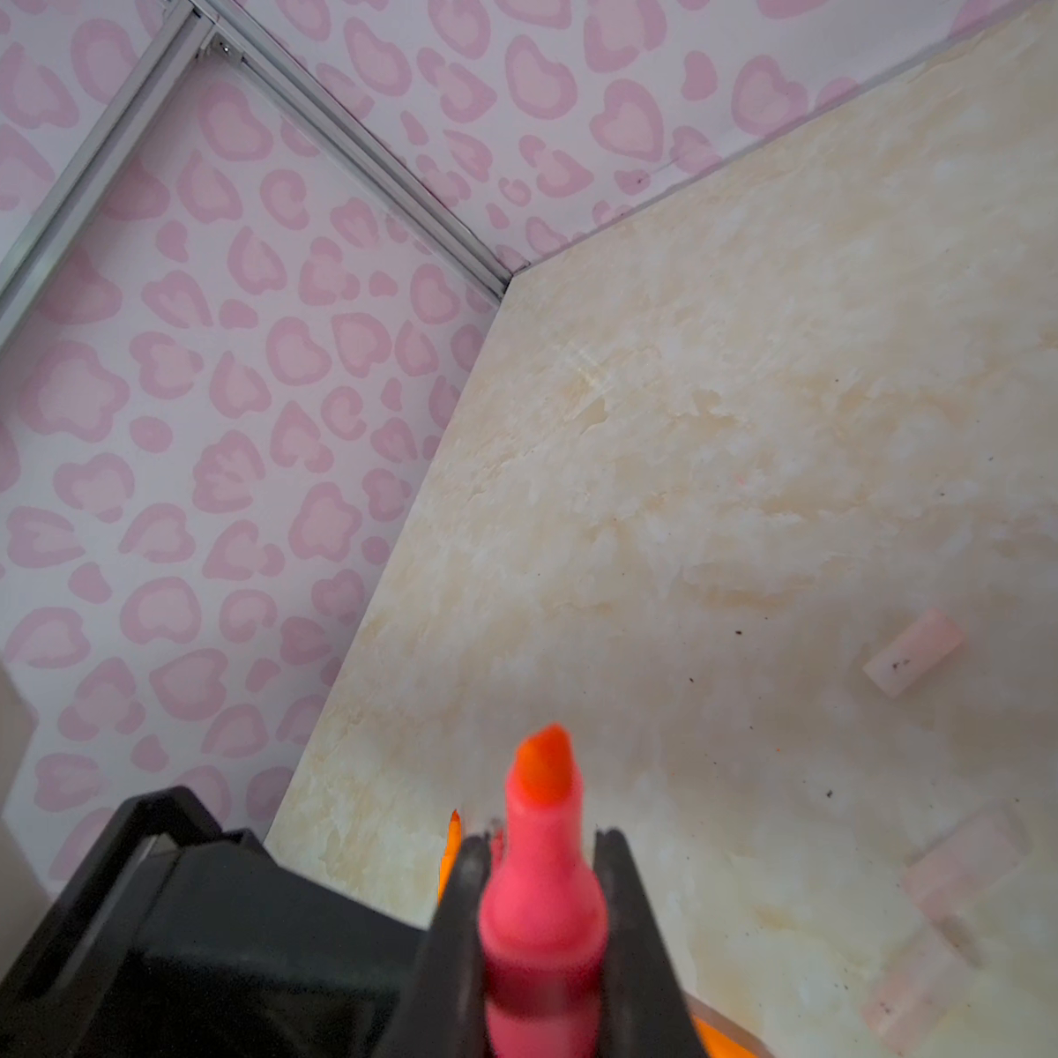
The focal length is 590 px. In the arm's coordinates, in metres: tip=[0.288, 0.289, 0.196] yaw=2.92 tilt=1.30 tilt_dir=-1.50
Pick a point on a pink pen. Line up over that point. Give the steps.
Pink pen: pixel (542, 905)
Going straight down, the gripper lands at: (945, 964)
Gap right in the image: about 0.024 m (measured parallel to the ground, though from here the point appears left of the landing spot)
Gap up in the image: about -0.010 m (measured parallel to the ground, though from here the point appears above the landing spot)
Image right, in the arm's axes = (cos(yaw), sin(yaw)) = (cos(2.92), sin(2.92)) = (-0.976, 0.220)
Image up, in the arm's axes = (-sin(yaw), cos(yaw)) = (-0.220, -0.976)
Move = gap right * image right + gap up * image up = 0.024 * (-0.976, 0.220) + (-0.010) * (-0.220, -0.976) = (-0.021, 0.015) m
New position = tip + move = (0.288, 0.289) + (-0.021, 0.015) = (0.267, 0.304) m
Length of the move = sqrt((-0.021)^2 + 0.015^2) = 0.026 m
Already lined up (within 0.02 m)? 0.026 >= 0.02, so no
